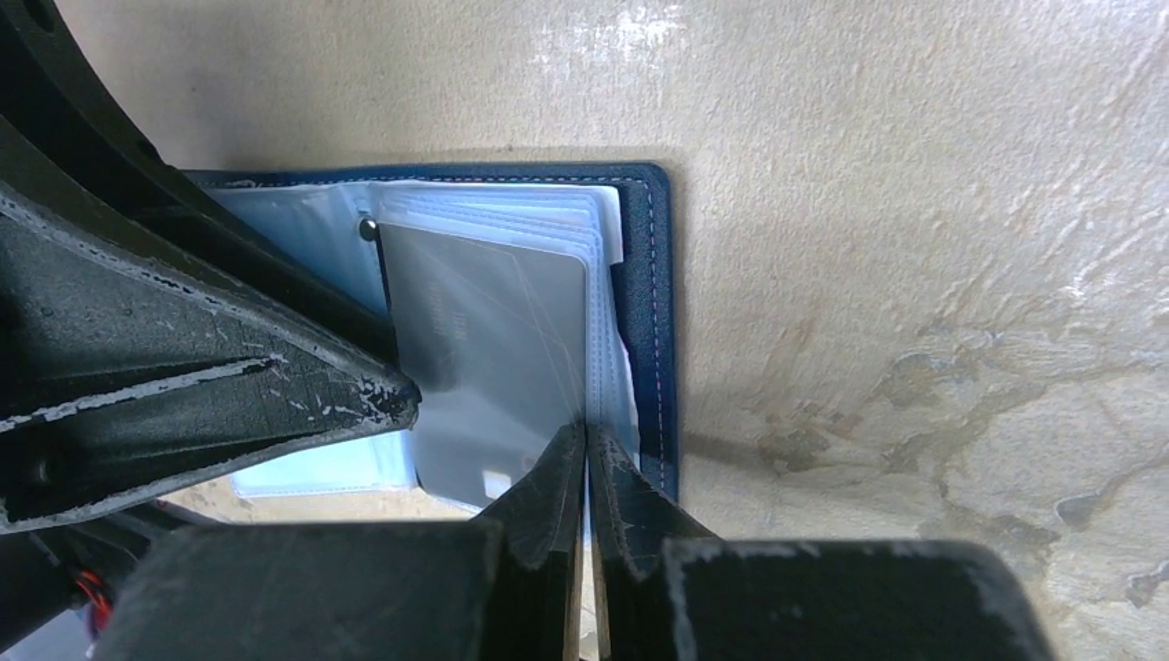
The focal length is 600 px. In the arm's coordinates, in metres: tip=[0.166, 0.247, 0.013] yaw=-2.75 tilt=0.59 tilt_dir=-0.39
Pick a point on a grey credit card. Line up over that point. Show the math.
Grey credit card: pixel (484, 296)
Spot straight below the gripper: (605, 423)
Gap right in the image ≈ -0.029 m
Gap up in the image ≈ 0.034 m
Image right, in the arm's axes = (cos(yaw), sin(yaw)) = (cos(-2.75), sin(-2.75)) = (-0.924, -0.382)
Image up, in the arm's axes = (-sin(yaw), cos(yaw)) = (0.382, -0.924)
Move = gap right × image right + gap up × image up = -0.029 × (-0.924, -0.382) + 0.034 × (0.382, -0.924) = (0.040, -0.020) m
Target = tip + move = (0.166, 0.247) + (0.040, -0.020) = (0.206, 0.227) m
Distance to move = √(0.040² + (-0.020)²) = 0.045 m
Lined up already (within 0.02 m)? 0.045 ≥ 0.02, so no
